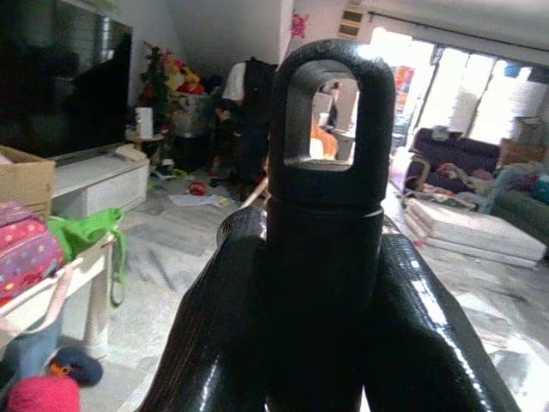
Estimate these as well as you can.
**Which lies at the greater depth: the point at (355, 247) or the point at (49, 251)?**
point at (49, 251)

**How far is the point at (355, 247) from the point at (308, 203) in inches?**
0.4

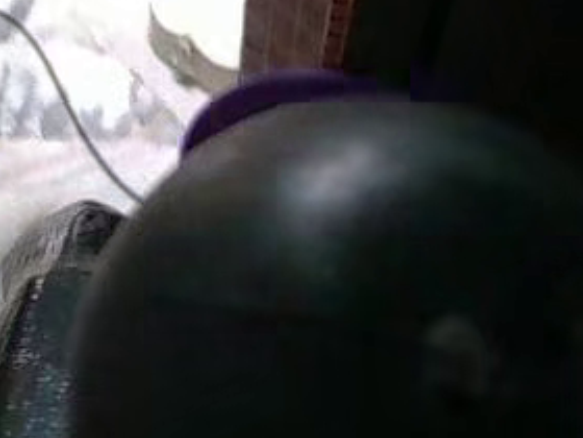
**Which lies at the greater depth: the point at (559, 15) or the point at (69, 126)?**
point at (69, 126)

**How far is the point at (213, 55) from the point at (159, 63) in inches?**
5.2

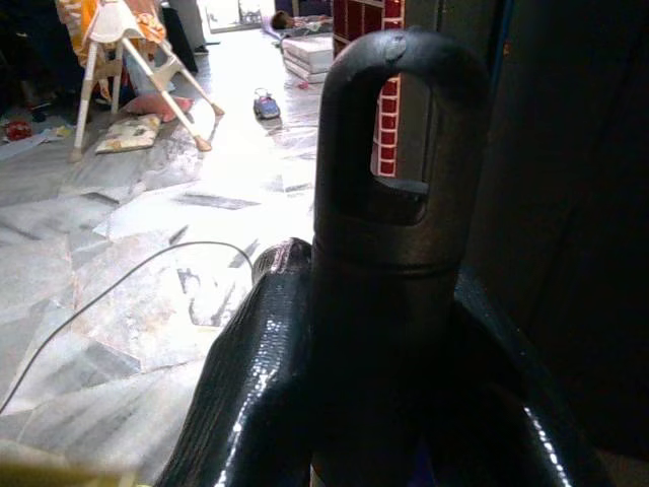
**Which lies at the greater depth: the point at (175, 247) or the point at (30, 463)?**
point at (175, 247)

**How far is the point at (421, 361) from the point at (175, 247) in inches?**
57.4

